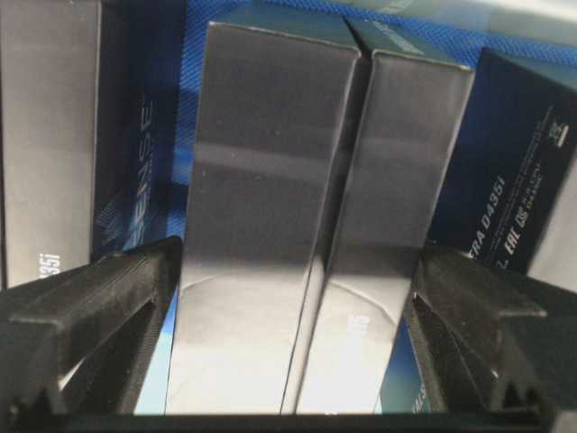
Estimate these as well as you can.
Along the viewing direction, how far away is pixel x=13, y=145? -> Approx. 0.129 metres
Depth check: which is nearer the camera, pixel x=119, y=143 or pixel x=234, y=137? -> Pixel x=234, y=137
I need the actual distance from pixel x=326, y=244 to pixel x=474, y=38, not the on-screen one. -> Approx. 0.106 metres
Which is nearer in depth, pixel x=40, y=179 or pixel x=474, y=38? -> Pixel x=40, y=179
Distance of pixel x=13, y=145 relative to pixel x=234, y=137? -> Approx. 0.049 metres
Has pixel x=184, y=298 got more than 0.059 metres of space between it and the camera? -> Yep
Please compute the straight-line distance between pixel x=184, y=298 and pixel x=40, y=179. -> Approx. 0.043 metres
